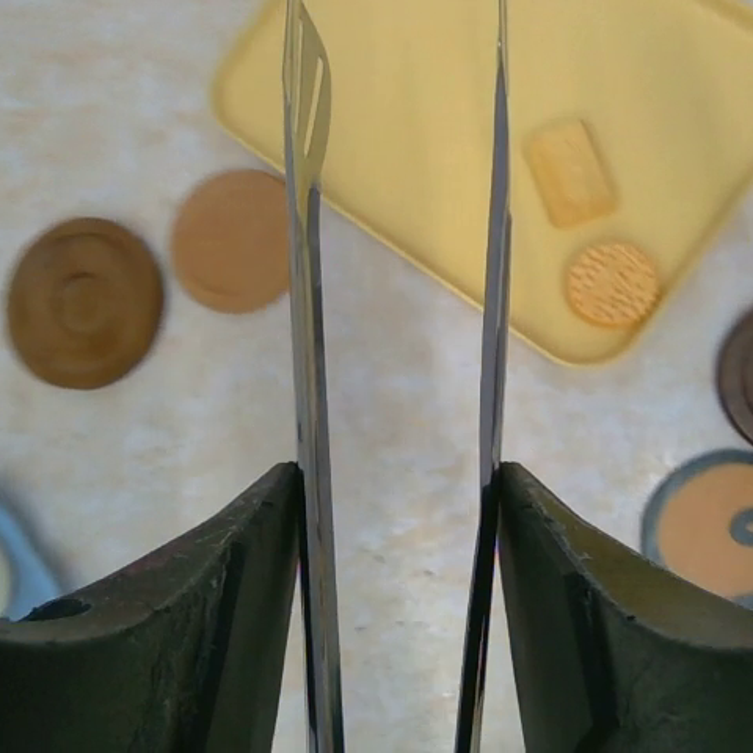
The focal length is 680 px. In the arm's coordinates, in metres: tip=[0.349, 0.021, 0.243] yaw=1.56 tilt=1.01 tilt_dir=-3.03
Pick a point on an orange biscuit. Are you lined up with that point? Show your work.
Orange biscuit: at (614, 289)
Going straight down, the gripper lands at: (483, 472)
Gap right in the image ≈ 0.072 m
Gap up in the image ≈ 0.098 m
Image right, in the arm's axes = (cos(yaw), sin(yaw)) = (cos(1.56), sin(1.56)) = (0.011, 1.000)
Image up, in the arm's axes = (-sin(yaw), cos(yaw)) = (-1.000, 0.011)
Move = gap right × image right + gap up × image up = 0.072 × (0.011, 1.000) + 0.098 × (-1.000, 0.011) = (-0.097, 0.073) m
New position = tip + move = (0.349, 0.021) + (-0.097, 0.073) = (0.252, 0.094) m
Distance to move = √((-0.097)² + 0.073²) = 0.121 m
Lined up (within 0.02 m)? 0.121 ≥ 0.02, so no
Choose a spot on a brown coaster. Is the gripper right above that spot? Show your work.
Brown coaster: at (87, 283)
Going straight down, the gripper lands at: (483, 472)
Gap right in the image ≈ -0.249 m
Gap up in the image ≈ 0.116 m
Image right, in the arm's axes = (cos(yaw), sin(yaw)) = (cos(1.56), sin(1.56)) = (0.011, 1.000)
Image up, in the arm's axes = (-sin(yaw), cos(yaw)) = (-1.000, 0.011)
Move = gap right × image right + gap up × image up = -0.249 × (0.011, 1.000) + 0.116 × (-1.000, 0.011) = (-0.119, -0.248) m
New position = tip + move = (0.349, 0.021) + (-0.119, -0.248) = (0.230, -0.227) m
Distance to move = √((-0.119)² + (-0.248)²) = 0.275 m
Lined up (within 0.02 m)? 0.275 ≥ 0.02, so no
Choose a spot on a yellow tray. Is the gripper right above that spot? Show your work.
Yellow tray: at (683, 74)
Going straight down, the gripper lands at: (483, 472)
Gap right in the image ≈ 0.115 m
Gap up in the image ≈ 0.223 m
Image right, in the arm's axes = (cos(yaw), sin(yaw)) = (cos(1.56), sin(1.56)) = (0.011, 1.000)
Image up, in the arm's axes = (-sin(yaw), cos(yaw)) = (-1.000, 0.011)
Move = gap right × image right + gap up × image up = 0.115 × (0.011, 1.000) + 0.223 × (-1.000, 0.011) = (-0.222, 0.117) m
New position = tip + move = (0.349, 0.021) + (-0.222, 0.117) = (0.127, 0.138) m
Distance to move = √((-0.222)² + 0.117²) = 0.251 m
Lined up (within 0.02 m)? 0.251 ≥ 0.02, so no
